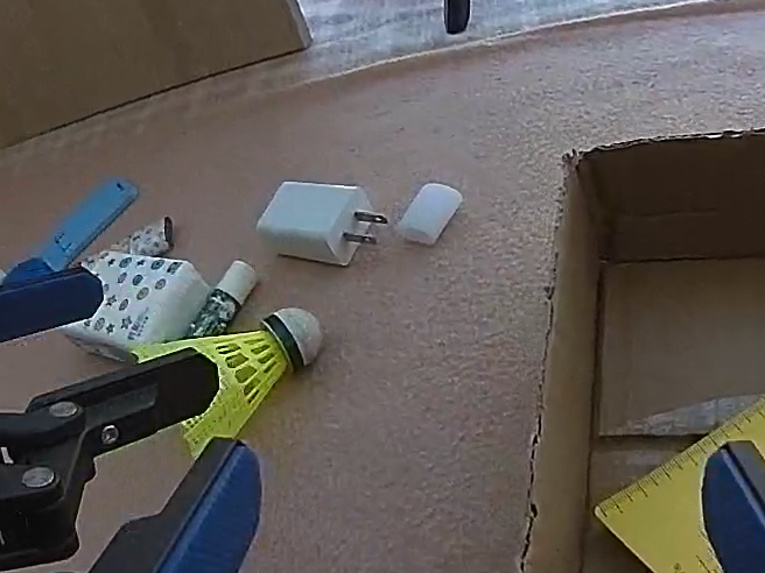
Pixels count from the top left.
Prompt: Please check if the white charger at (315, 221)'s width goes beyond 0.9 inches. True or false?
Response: true

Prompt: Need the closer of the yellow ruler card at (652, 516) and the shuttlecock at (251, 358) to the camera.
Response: It's the yellow ruler card.

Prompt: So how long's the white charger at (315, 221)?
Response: 5.6 centimetres end to end.

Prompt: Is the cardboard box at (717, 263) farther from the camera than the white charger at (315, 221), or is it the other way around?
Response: The white charger is the farther one.

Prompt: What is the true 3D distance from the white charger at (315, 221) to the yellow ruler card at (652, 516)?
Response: The distance is about 20.5 centimetres.

